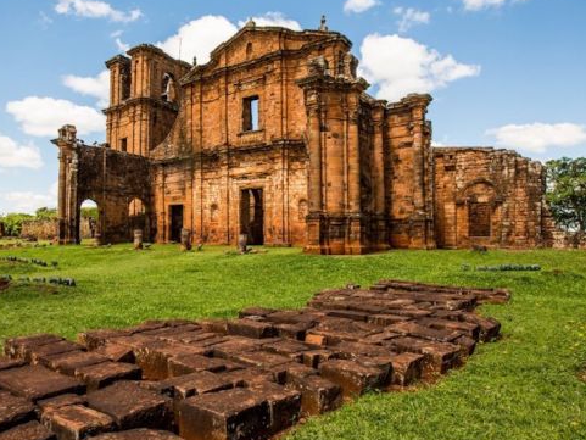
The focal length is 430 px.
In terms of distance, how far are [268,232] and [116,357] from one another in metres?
18.3

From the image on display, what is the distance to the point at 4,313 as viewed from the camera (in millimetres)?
6937

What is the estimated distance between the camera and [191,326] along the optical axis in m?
5.32

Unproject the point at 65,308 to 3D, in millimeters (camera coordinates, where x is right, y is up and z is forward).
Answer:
(-4144, -1613, 7449)

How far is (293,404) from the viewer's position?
3186 millimetres

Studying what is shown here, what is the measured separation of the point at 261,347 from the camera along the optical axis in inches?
173

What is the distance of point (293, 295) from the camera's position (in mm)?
9417

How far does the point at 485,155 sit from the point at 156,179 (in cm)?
1861

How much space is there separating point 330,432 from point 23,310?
655 centimetres

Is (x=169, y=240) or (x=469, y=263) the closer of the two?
(x=469, y=263)

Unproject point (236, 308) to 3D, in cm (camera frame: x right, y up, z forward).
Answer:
(-104, -162, 773)

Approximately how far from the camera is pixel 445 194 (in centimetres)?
2211

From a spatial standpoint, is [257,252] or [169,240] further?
[169,240]

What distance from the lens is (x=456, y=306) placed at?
725 cm

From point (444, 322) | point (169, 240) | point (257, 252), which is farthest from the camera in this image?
point (169, 240)

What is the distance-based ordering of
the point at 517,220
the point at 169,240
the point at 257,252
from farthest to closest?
the point at 169,240 > the point at 517,220 > the point at 257,252

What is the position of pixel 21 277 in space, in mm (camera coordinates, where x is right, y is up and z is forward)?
(-7381, -1551, 11063)

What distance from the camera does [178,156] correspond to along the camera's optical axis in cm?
2588

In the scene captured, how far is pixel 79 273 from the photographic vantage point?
12.9 m

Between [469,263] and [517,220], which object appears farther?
[517,220]

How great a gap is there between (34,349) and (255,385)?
7.79 ft

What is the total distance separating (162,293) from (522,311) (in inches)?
273

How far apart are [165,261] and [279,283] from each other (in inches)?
250
